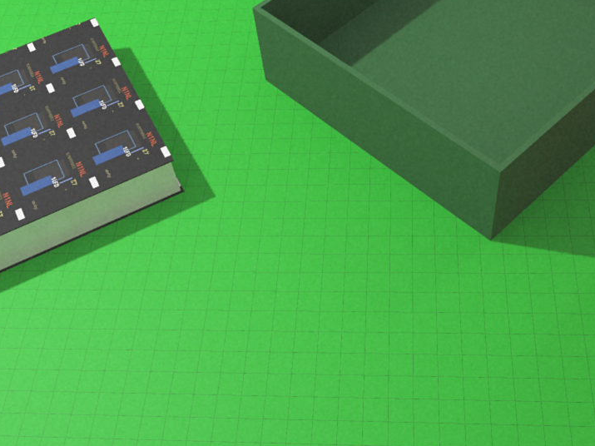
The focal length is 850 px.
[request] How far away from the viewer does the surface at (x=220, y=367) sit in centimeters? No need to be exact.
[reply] Approx. 50 centimetres.
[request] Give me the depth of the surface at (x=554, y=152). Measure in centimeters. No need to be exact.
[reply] Approx. 53 centimetres.
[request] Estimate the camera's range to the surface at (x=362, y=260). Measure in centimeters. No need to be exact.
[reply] Approx. 54 centimetres.
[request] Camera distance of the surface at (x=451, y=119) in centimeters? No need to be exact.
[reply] Approx. 59 centimetres.
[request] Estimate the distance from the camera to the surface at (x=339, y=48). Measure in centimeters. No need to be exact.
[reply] Approx. 65 centimetres.
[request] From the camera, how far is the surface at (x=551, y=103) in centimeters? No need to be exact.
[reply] Approx. 59 centimetres.
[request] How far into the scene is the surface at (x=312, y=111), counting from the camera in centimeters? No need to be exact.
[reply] Approx. 61 centimetres.
